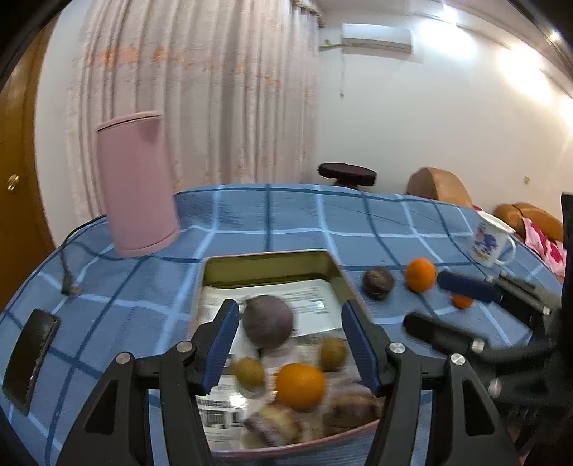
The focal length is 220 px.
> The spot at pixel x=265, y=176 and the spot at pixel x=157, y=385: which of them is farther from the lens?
The spot at pixel x=265, y=176 is farther.
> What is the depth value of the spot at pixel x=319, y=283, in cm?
Maybe 27.3 cm.
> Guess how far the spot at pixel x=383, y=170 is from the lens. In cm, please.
Approximately 233.8 cm.
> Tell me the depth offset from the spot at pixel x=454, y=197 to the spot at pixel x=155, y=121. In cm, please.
Approximately -86.8 cm.
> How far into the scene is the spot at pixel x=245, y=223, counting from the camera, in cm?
I'd say 40.8 cm.
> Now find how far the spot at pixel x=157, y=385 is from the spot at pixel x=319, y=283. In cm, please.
roughly 23.0 cm
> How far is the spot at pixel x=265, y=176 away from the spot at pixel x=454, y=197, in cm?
Best guess: 146.5 cm.
